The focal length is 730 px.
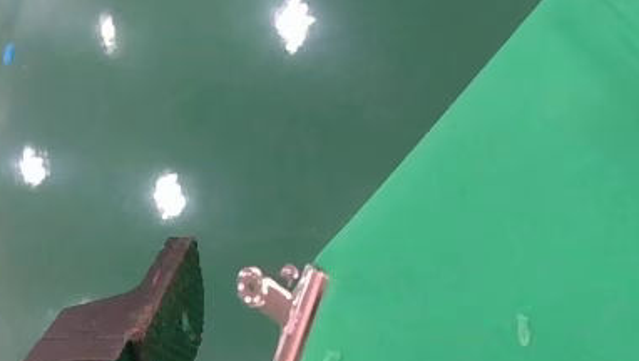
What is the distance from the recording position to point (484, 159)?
350mm

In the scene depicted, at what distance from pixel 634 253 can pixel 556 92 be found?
0.266ft

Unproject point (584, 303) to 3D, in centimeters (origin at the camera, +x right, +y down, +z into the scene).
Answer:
(11.6, 5.4, 30.7)

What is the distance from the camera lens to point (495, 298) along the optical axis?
340 millimetres

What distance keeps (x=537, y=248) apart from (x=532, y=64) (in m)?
0.086

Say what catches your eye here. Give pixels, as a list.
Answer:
- metal binder clip [286,310]

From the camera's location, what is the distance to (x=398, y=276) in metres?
0.386

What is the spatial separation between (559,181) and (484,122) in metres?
0.051

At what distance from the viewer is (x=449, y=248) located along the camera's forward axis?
1.187ft

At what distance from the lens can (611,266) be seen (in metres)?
0.299

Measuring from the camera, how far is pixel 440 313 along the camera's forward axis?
1.192ft

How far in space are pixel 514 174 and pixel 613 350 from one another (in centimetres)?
9.2

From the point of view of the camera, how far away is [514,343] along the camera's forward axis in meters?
0.332

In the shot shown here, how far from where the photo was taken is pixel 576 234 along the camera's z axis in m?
0.312

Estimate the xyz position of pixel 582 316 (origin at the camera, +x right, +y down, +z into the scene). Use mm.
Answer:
(116, 60, 307)
